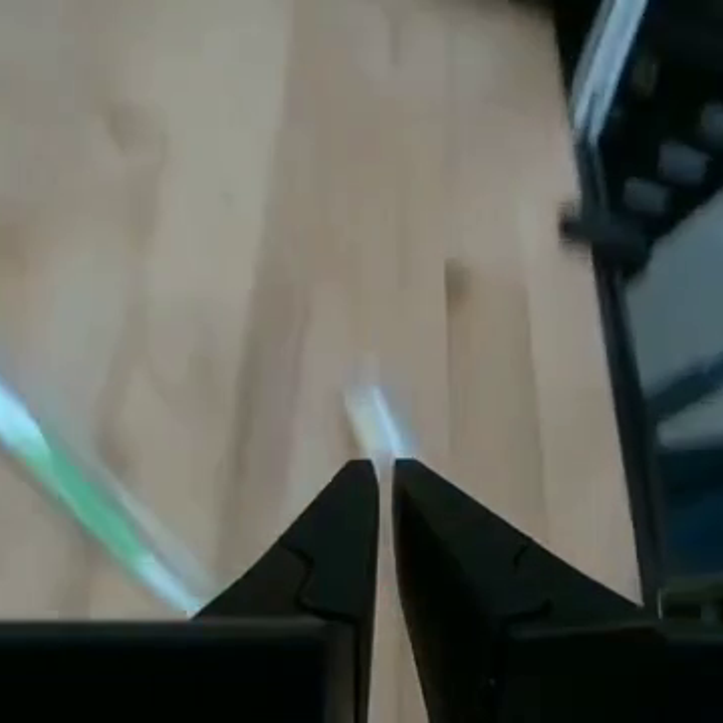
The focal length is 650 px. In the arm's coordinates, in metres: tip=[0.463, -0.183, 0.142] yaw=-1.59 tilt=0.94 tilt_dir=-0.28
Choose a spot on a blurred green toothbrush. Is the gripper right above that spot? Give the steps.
Blurred green toothbrush: pixel (45, 466)
Going straight down, the gripper lands at: (213, 625)
Error right in the picture ≈ -0.064 m
Error up in the picture ≈ 0.048 m
Picture right, in the arm's axes = (cos(yaw), sin(yaw)) = (cos(-1.59), sin(-1.59)) = (-0.019, -1.000)
Picture up, in the arm's axes = (-sin(yaw), cos(yaw)) = (1.000, -0.019)
Move = error right × picture right + error up × picture up = -0.064 × (-0.019, -1.000) + 0.048 × (1.000, -0.019) = (0.049, 0.063) m
Target = tip + move = (0.463, -0.183) + (0.049, 0.063) = (0.512, -0.120) m
Distance to move = √(0.049² + 0.063²) = 0.080 m
Lined up (within 0.02 m)? 0.080 ≥ 0.02, so no
